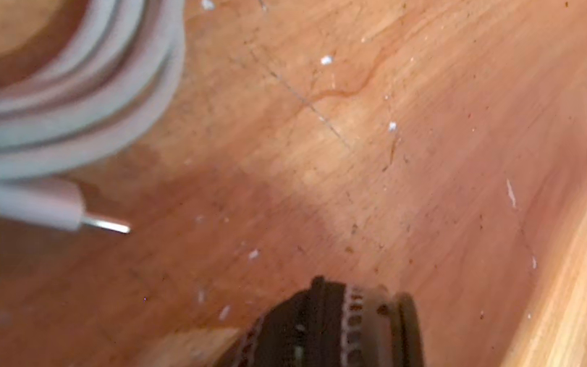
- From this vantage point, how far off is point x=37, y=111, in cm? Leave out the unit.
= 7.3
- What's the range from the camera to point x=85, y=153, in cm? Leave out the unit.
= 7.7
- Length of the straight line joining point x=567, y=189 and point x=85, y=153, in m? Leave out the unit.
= 0.199
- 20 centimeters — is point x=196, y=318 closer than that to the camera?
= yes
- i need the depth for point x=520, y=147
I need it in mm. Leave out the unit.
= 176
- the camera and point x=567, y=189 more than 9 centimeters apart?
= yes
